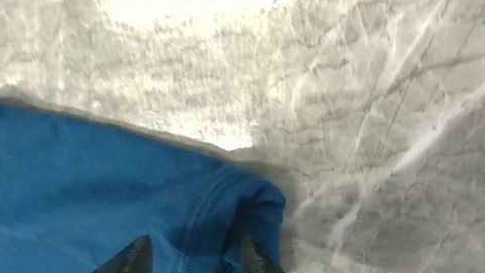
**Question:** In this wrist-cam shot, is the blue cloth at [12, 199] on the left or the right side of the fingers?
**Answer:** Left.

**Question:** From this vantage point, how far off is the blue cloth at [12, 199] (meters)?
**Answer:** Approx. 0.209 meters.

